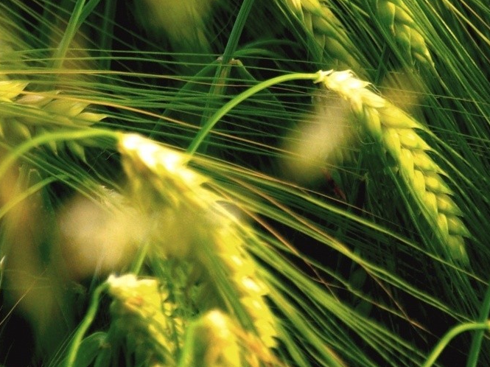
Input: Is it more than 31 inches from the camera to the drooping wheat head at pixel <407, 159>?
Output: no
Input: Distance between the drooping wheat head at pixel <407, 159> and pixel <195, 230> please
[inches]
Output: 3.9 inches
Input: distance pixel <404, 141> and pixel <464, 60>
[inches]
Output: 2.2 inches
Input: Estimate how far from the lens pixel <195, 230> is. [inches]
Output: 16.1 inches
